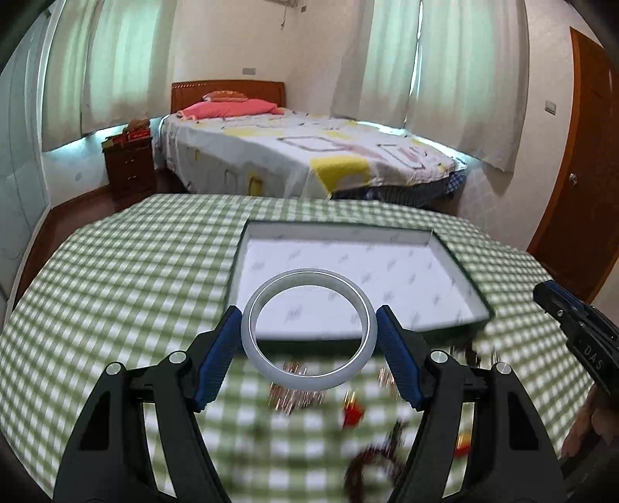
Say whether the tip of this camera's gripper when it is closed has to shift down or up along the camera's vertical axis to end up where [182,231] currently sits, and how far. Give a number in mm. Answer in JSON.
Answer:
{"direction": "up", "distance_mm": 66}

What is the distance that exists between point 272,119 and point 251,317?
5.554 ft

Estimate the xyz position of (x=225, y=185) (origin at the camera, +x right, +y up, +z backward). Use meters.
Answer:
(-0.337, 0.257, -0.888)

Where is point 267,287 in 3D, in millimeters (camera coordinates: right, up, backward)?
(-24, -21, -135)

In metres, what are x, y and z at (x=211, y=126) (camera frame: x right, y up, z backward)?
(-0.546, 0.682, -1.113)

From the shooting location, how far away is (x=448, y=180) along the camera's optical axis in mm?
1289

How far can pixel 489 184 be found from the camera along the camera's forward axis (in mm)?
1297

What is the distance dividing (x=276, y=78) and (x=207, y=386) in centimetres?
311.8

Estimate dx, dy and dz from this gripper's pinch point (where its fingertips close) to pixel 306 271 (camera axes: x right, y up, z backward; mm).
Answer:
(-1, 22, -11)

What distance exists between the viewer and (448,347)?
0.237 meters

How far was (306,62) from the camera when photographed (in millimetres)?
2065

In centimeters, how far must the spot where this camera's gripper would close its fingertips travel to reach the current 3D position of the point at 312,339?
9.2

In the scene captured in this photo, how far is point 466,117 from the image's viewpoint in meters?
1.168

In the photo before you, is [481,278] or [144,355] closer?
[144,355]

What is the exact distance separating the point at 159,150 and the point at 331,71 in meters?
1.847

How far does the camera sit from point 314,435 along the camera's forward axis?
0.157 metres

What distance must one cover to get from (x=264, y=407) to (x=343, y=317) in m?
0.136

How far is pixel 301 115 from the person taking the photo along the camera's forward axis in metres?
2.095

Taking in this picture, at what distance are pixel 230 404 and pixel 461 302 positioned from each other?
33.0cm

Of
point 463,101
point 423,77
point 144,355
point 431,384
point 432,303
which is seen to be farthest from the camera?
point 423,77

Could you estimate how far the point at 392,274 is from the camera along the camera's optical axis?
13.37 inches

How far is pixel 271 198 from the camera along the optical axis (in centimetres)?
51.9

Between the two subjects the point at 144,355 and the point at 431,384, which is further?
the point at 144,355

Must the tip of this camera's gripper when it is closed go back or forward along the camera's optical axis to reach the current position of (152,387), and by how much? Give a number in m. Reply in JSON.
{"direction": "back", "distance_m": 0.076}

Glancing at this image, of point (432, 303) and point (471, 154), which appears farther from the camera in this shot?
point (471, 154)

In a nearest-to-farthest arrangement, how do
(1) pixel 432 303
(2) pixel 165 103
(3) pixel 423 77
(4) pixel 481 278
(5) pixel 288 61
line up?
1. (1) pixel 432 303
2. (4) pixel 481 278
3. (3) pixel 423 77
4. (2) pixel 165 103
5. (5) pixel 288 61

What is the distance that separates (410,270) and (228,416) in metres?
0.319
